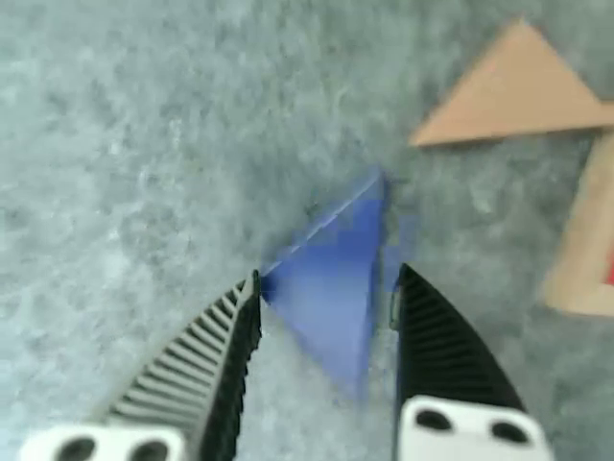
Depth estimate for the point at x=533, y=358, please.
137 mm

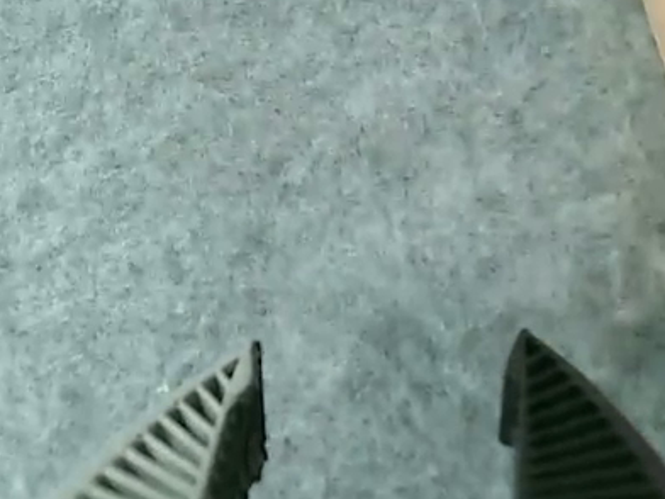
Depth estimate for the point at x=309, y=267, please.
174 mm

